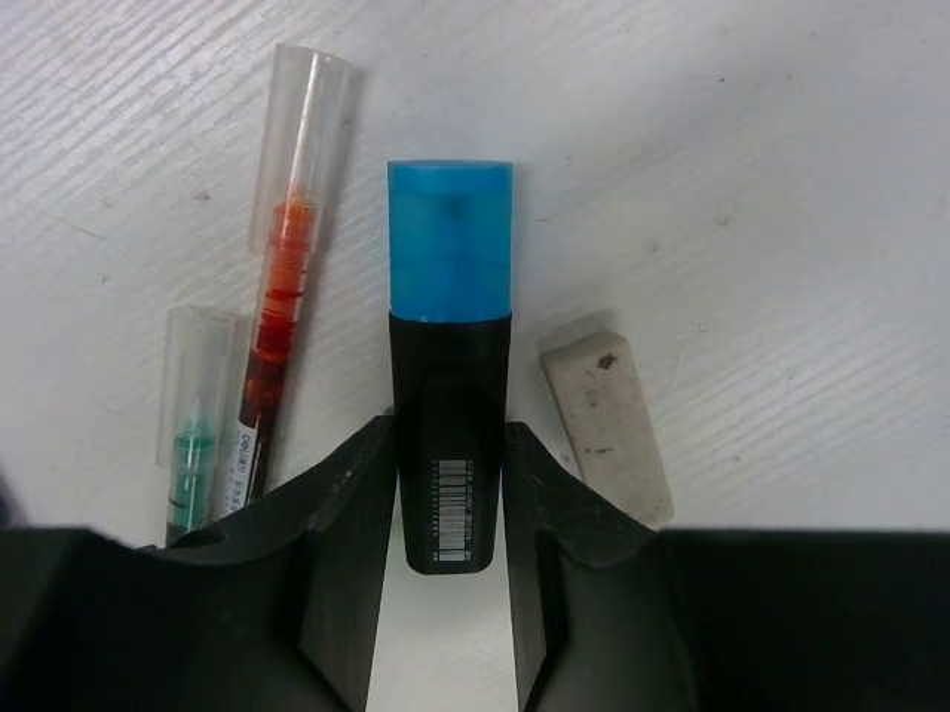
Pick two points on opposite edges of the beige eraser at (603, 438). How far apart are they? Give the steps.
Physical size: about 2.0 cm
Edge pixels: (573, 449), (649, 422)
Size in pixels = sqrt((649 - 573)^2 + (449 - 422)^2) = 81 px
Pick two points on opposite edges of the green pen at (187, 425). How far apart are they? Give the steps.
Physical size: about 1.6 cm
Edge pixels: (160, 423), (223, 428)
Size in pixels = sqrt((223 - 160)^2 + (428 - 423)^2) = 63 px
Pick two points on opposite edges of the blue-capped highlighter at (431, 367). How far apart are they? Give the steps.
Physical size: about 2.6 cm
Edge pixels: (392, 367), (506, 367)
Size in pixels = 506 - 392 = 114 px
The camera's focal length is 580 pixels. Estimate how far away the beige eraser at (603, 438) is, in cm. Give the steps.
Distance = focal length * physical size / size in pixels = 580 * 2.0 / 81 = 14.3 cm
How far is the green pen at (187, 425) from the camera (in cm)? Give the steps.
Distance = focal length * physical size / size in pixels = 580 * 1.6 / 63 = 14.7 cm
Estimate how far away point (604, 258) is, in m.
0.137
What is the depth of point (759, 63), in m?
0.124
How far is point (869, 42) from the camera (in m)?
0.124
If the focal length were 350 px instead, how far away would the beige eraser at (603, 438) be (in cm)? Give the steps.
Distance = focal length * physical size / size in pixels = 350 * 2.0 / 81 = 8.6 cm
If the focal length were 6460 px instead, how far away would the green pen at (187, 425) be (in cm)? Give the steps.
Distance = focal length * physical size / size in pixels = 6460 * 1.6 / 63 = 164.1 cm
